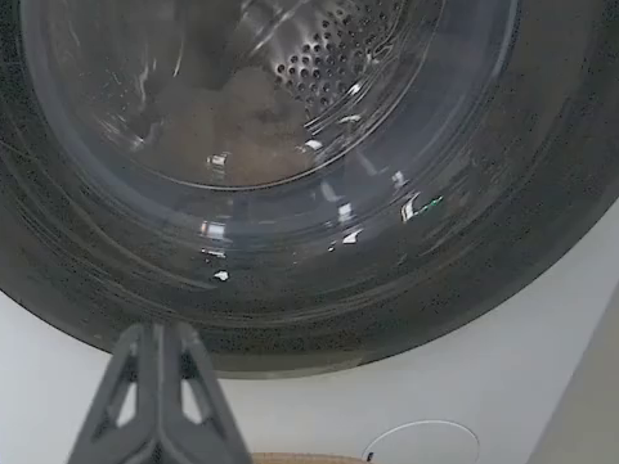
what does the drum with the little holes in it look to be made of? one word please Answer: metal
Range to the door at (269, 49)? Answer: 46.6 cm
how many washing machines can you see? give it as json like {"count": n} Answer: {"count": 1}
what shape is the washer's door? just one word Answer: round
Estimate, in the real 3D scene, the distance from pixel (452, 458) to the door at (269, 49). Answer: 42.9 cm
